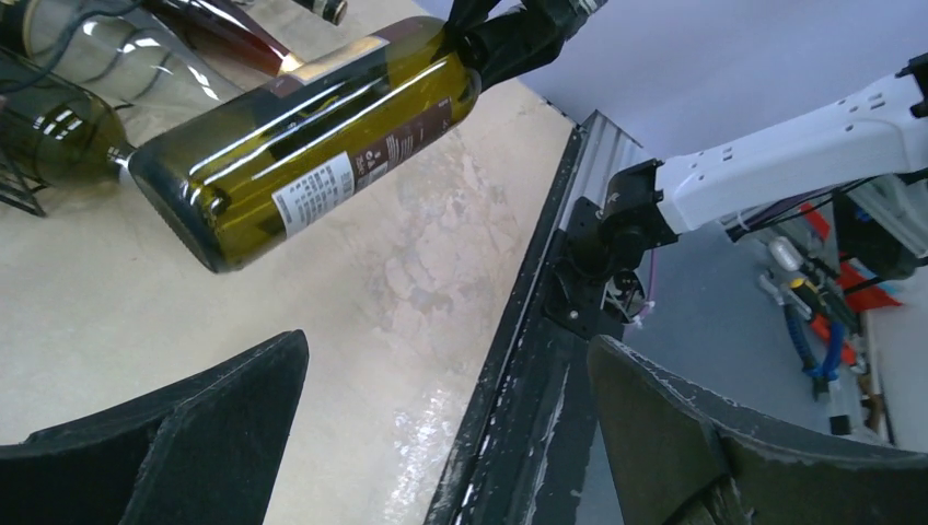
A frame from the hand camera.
Operator: If this image loads line by line from the top down, which of the dark bottle located at <210, 22> or the wine bottle located at <243, 174> appears on screen first?
Robot: the dark bottle
Operator: Cropping away the half of the image with the dark bottle located at <210, 22>, which half would be kept, right or left?
Robot: right
Operator: If I add a logo on one half, which half keeps it off the wine bottle located at <243, 174>, left or right?
Robot: right
Operator: To drag the dark bottle located at <210, 22> toward the centre of the photo, which way should it be pulled, left or right?
Robot: right
